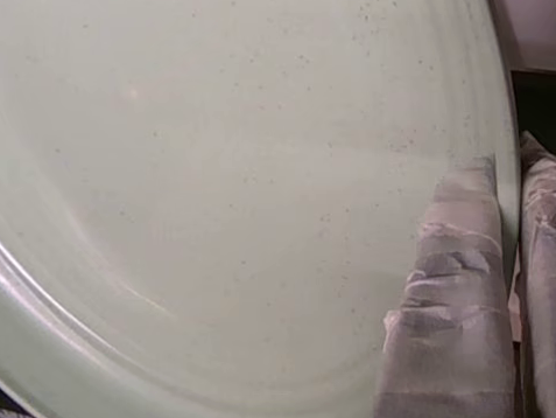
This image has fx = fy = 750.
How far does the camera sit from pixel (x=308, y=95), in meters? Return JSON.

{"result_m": 0.167}

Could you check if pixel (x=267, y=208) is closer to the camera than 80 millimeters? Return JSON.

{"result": false}

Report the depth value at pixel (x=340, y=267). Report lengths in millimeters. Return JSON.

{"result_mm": 184}

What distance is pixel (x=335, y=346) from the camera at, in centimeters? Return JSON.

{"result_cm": 19.4}

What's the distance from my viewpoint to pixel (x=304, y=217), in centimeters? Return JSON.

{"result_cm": 18.5}

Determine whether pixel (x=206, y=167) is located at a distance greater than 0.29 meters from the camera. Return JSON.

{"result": false}

